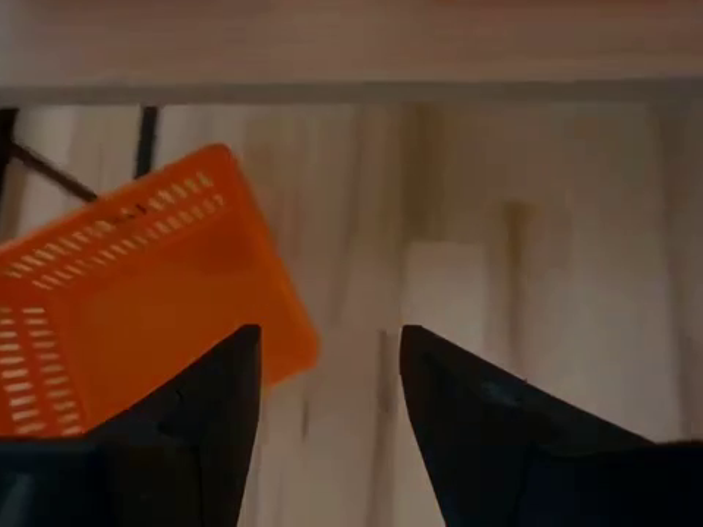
What left/right and up/down correction puts the pale shelf board near column 27, row 51 dead ahead of the jaws?
A) right by 0.09 meters, then up by 0.07 meters
B) left by 0.09 meters, then down by 0.07 meters
C) left by 0.09 meters, then up by 0.07 meters
D) right by 0.09 meters, then down by 0.07 meters
C
gripper to the orange basket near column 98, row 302: go left or go right?
A) left
B) right
A
Forward gap along the approach axis between gripper tips and the pale shelf board near column 27, row 51?
A) 0.11 meters
B) 0.06 meters
B
